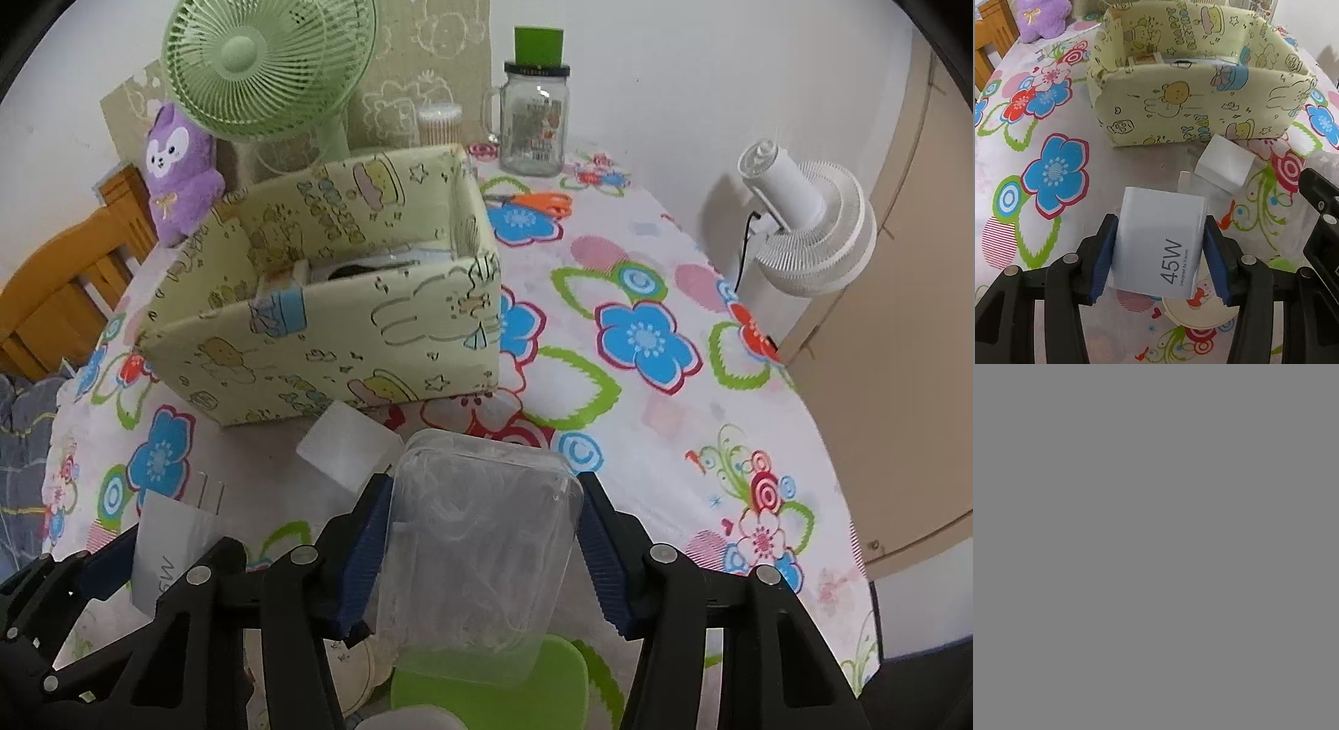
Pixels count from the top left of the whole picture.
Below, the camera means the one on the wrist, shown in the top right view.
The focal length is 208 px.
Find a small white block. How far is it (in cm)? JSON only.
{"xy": [1224, 166], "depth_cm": 17.7}
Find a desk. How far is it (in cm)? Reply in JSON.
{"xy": [1047, 166], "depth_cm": 20.4}
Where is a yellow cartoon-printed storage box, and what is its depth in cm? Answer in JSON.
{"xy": [1188, 105], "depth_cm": 15.6}
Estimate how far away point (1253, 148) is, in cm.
21.5
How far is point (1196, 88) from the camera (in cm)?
13.8
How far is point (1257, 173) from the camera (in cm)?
19.9
